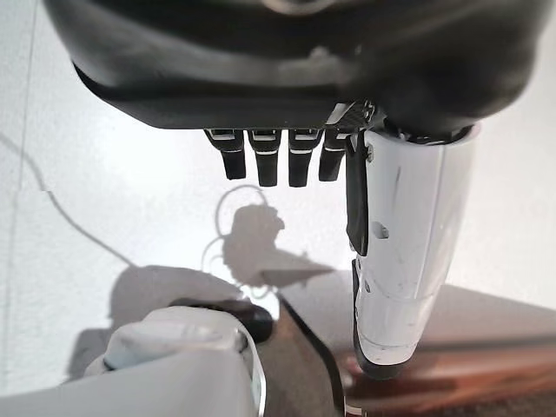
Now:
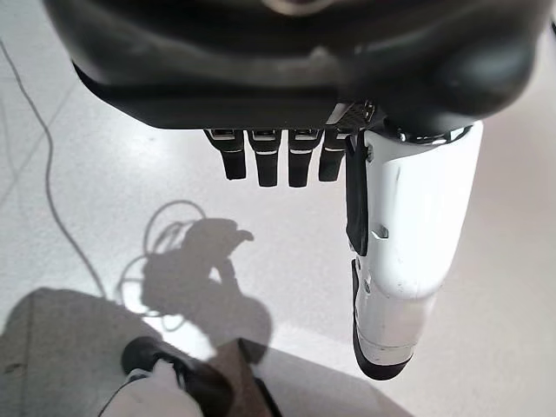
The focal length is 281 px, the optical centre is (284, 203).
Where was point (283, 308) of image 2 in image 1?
[292, 235]
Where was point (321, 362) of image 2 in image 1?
[343, 269]
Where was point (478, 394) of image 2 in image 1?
[507, 252]
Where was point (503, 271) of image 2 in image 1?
[505, 129]
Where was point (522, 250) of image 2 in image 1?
[521, 101]
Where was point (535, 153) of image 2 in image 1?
out of view
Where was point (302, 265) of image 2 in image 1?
[297, 192]
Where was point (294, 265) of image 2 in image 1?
[289, 195]
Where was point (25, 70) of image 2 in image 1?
out of view
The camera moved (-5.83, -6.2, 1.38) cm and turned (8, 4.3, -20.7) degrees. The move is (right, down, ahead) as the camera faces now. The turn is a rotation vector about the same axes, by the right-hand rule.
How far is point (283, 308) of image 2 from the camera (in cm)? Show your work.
Same point in image 1: (292, 235)
Lens distortion: small
Without the rotation = (292, 235) rotated by (-8, -4.3, 20.7) degrees = (252, 272)
Parallax in y = 272 - 308 = -36 px
Pixels from centre = 272 - 203 = 69 px
Depth = (focal length * move down - pixels from centre * move ahead) / parallax = (281 * (-6.2) - 69 * 1.38) / (-36) = (-1742.2 - 95.22) / (-36) = -1837.42 / (-36) = 51.0 cm
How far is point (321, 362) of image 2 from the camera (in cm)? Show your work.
Same point in image 1: (343, 269)
Lens distortion: small
Without the rotation = (343, 269) rotated by (-8, -4.3, 20.7) degrees = (289, 324)
Parallax in y = 324 - 362 = -38 px
Pixels from centre = 324 - 203 = 121 px
Depth = (focal length * move down - pixels from centre * move ahead) / parallax = (281 * (-6.2) - 121 * 1.38) / (-38) = (-1742.2 - 166.98) / (-38) = -1909.18 / (-38) = 50.2 cm
